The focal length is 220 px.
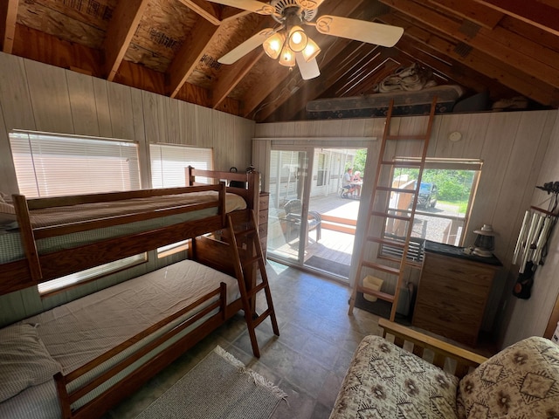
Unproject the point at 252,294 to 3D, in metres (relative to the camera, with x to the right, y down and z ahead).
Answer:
(-0.27, 0.85, 2.19)

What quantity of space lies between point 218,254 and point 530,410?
2.53 m

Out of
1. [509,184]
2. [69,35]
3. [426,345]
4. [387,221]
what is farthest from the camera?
[387,221]

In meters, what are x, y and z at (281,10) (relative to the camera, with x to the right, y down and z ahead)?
(0.01, -1.04, 1.14)

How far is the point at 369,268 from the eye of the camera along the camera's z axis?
10.2 feet

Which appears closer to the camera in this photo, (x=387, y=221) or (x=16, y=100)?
(x=16, y=100)

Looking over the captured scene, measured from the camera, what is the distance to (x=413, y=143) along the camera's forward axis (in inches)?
102

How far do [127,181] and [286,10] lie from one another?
7.21 ft

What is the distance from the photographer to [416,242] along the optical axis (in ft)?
9.05

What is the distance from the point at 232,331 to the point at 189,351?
0.43m

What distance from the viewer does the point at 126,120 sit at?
87.2 inches

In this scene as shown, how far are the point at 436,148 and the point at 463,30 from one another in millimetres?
1144

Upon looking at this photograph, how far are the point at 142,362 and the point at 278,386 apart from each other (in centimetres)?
105

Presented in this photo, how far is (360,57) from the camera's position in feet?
9.30

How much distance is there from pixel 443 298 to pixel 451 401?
4.31 feet

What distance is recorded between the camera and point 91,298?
82.4 inches

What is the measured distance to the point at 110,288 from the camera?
2252 millimetres

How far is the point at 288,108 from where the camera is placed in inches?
141

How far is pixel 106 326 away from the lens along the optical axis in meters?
1.73

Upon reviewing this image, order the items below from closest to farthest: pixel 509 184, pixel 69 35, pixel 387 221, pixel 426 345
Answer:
pixel 426 345 → pixel 69 35 → pixel 509 184 → pixel 387 221

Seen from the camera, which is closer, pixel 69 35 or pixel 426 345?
pixel 426 345

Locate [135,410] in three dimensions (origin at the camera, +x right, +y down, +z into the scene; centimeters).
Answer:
(-102, 143, 155)

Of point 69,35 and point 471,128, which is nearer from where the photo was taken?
point 69,35
